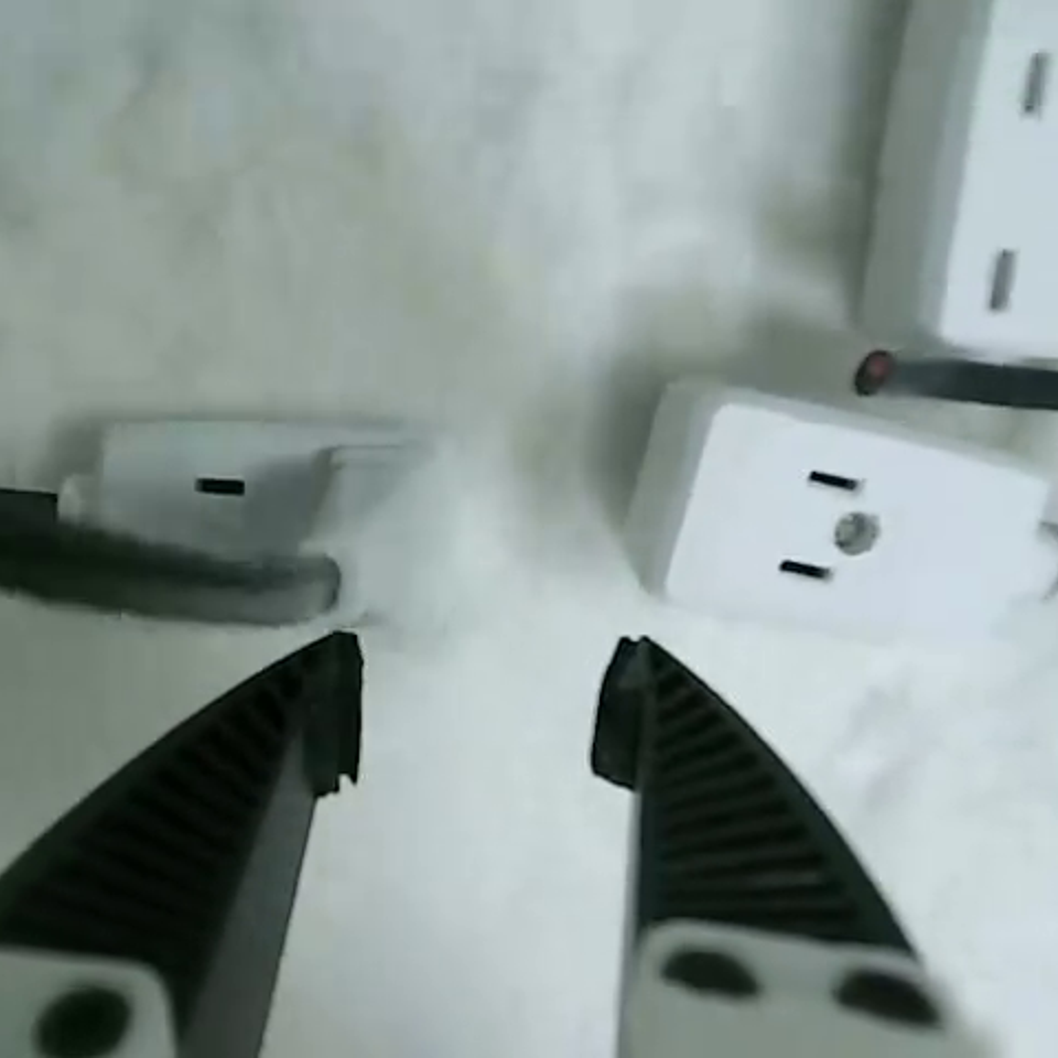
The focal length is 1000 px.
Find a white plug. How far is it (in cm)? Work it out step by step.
Pixel: (787, 512)
Edge pixels: (828, 628), (873, 419)
Size in the image = √((873 − 828)² + (628 − 419)²) = 214 px
Real size ≈ 3.0 cm
Depth = focal length × real size / size in the image = 1000 × 3.0 / 214 = 14.0 cm
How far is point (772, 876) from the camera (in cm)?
8.8
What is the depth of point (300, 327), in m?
0.15
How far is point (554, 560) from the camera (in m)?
0.16
